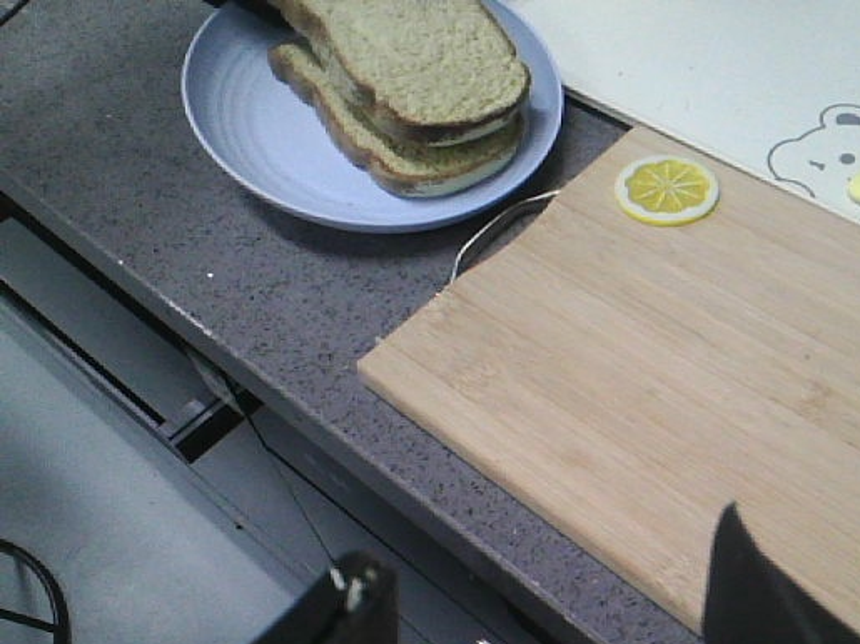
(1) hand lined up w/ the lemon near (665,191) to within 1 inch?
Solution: nope
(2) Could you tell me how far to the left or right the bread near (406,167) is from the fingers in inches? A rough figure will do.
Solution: left by 3 inches
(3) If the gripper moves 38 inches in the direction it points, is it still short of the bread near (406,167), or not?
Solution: nope
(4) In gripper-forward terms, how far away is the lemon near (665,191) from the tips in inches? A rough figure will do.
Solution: 15 inches
